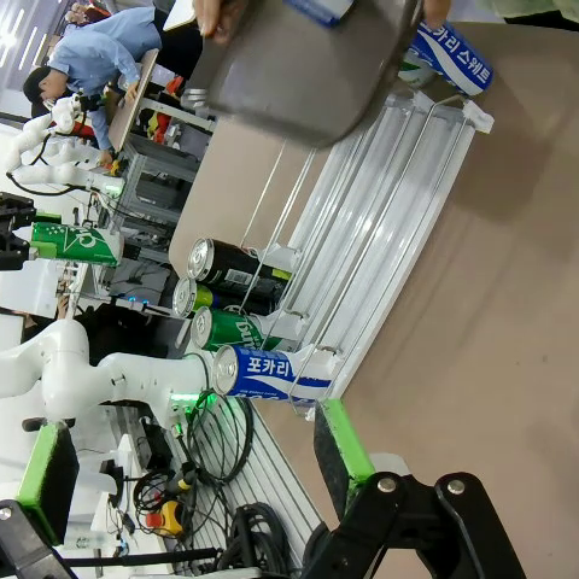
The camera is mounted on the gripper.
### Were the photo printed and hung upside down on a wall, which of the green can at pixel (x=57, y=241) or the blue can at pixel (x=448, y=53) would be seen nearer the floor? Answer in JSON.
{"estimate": "the blue can"}

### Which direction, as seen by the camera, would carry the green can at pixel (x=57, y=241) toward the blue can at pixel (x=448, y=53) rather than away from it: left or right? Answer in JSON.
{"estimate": "right"}

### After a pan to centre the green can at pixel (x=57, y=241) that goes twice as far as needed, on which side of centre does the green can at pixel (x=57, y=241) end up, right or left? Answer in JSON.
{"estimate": "right"}

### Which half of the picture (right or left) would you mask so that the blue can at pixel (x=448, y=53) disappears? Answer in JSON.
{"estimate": "right"}

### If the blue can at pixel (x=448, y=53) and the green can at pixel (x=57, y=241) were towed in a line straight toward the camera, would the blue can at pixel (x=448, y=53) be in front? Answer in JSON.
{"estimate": "yes"}

